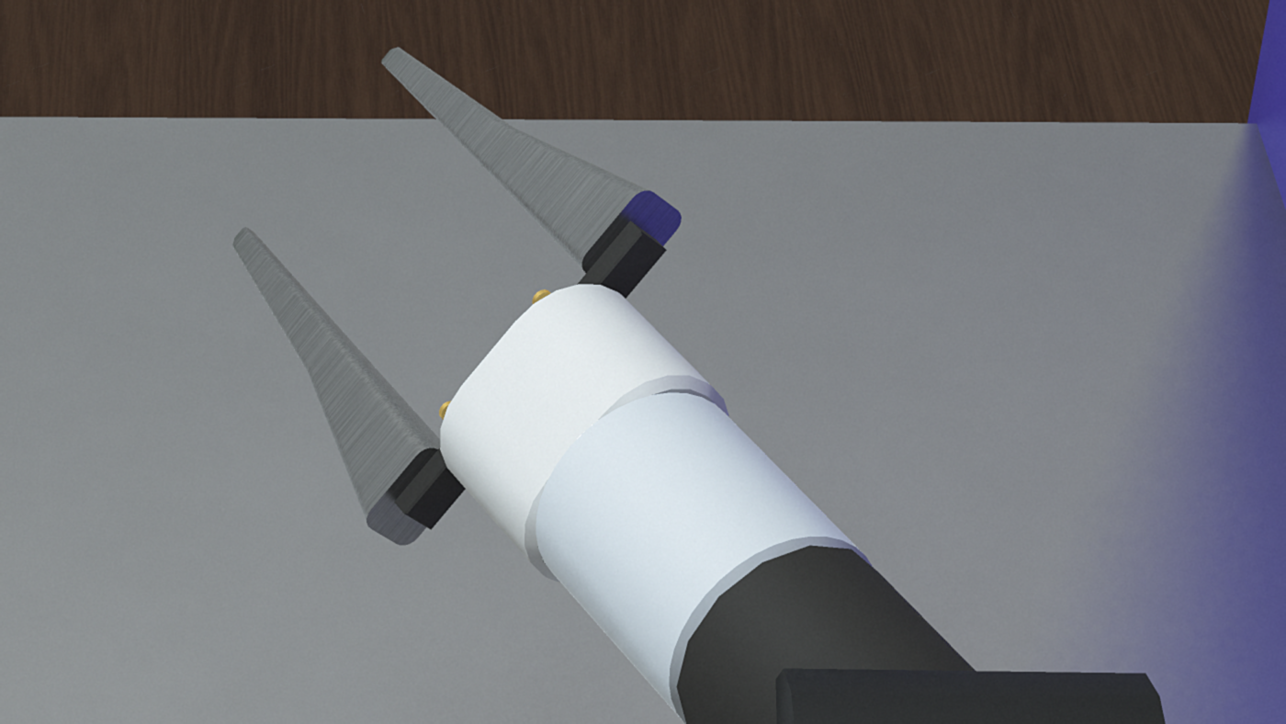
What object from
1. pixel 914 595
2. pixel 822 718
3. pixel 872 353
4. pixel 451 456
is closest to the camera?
pixel 822 718

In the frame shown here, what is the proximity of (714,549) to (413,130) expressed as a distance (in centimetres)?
63.9

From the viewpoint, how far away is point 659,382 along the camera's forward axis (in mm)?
905

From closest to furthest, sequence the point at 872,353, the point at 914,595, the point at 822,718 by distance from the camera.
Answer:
the point at 822,718 → the point at 914,595 → the point at 872,353

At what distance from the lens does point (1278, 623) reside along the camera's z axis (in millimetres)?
1288

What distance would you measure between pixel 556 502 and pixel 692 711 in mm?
64

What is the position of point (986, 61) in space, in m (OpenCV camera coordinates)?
(0.263, -0.231, 3.093)

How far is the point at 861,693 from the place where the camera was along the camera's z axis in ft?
2.64

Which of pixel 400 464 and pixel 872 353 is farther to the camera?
pixel 872 353

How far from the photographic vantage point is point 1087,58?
10.185ft

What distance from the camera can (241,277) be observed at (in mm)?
1401

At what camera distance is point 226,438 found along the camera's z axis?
1.33 m

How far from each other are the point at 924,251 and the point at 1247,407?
0.439ft

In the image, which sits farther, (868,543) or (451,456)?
(868,543)

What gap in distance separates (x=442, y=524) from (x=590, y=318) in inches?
15.29

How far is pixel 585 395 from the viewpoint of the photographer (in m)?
0.91

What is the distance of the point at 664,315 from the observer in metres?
1.40

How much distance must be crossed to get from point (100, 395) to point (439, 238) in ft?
0.48

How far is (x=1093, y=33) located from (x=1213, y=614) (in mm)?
1880

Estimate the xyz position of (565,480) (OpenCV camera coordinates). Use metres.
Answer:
(-0.017, 0.026, 0.892)

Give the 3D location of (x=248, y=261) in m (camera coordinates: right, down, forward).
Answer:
(-0.100, -0.026, 1.023)

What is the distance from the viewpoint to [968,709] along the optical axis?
0.80m
